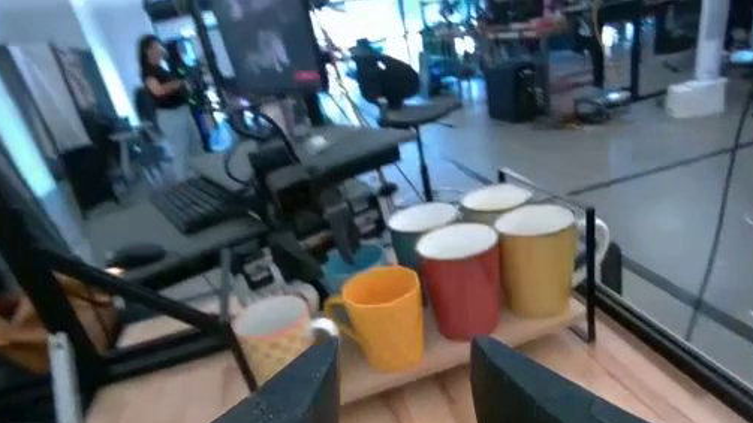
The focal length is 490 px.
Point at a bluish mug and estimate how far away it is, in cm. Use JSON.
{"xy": [340, 269], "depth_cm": 61.5}
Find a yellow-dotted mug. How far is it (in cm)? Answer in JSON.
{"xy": [276, 328], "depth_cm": 53.5}
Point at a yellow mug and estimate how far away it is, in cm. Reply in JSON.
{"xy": [386, 289], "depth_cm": 57.6}
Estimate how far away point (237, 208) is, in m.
1.117
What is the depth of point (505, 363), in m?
0.089
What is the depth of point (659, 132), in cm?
377.3
